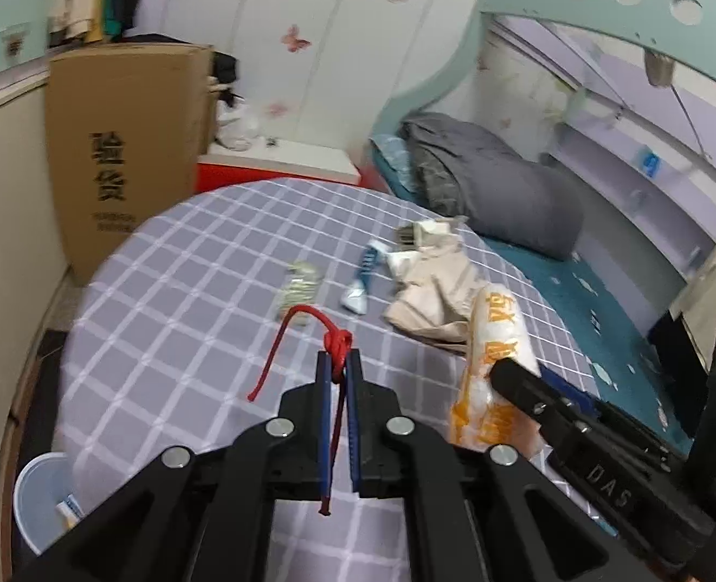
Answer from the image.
Input: Find the grey checked table and give the pixel. It may not be in the frame, in which case answer "N/A".
Output: (202, 295)
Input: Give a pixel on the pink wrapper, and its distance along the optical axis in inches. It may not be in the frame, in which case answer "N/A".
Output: N/A
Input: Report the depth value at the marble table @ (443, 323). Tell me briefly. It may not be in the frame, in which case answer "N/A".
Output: N/A
Input: Locate the green wrapper and estimate the distance from the camera (inches). It may not be in the frame, in which case answer "N/A".
Output: (298, 286), 12.0 inches
